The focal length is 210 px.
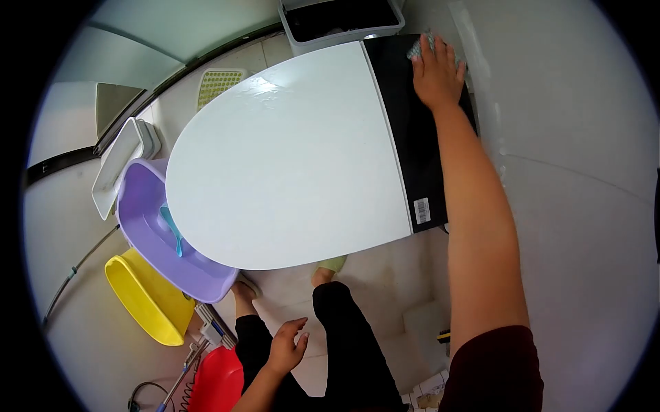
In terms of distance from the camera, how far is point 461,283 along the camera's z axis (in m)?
0.184

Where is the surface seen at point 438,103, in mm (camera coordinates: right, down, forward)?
(135, -167, 264)

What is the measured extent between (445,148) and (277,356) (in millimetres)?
469

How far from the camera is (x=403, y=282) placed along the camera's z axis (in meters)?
1.012

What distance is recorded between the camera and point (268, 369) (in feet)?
1.044

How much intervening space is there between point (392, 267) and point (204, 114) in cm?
95.3

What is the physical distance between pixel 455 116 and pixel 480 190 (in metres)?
0.116

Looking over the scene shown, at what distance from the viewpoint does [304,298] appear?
96.5 cm

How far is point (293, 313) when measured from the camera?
3.387ft

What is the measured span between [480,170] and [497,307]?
16.5 cm

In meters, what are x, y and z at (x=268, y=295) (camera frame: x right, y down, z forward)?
(-0.401, 0.402, 0.964)

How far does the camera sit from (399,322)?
1082mm

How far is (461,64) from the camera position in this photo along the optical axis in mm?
279

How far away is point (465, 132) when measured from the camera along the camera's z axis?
0.245m

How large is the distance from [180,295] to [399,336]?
1242 millimetres

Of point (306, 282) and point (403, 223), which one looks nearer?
point (403, 223)

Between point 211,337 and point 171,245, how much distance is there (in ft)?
1.951

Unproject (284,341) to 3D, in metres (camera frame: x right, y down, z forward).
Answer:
(-0.127, 0.253, 0.357)

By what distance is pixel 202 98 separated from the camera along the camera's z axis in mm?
507
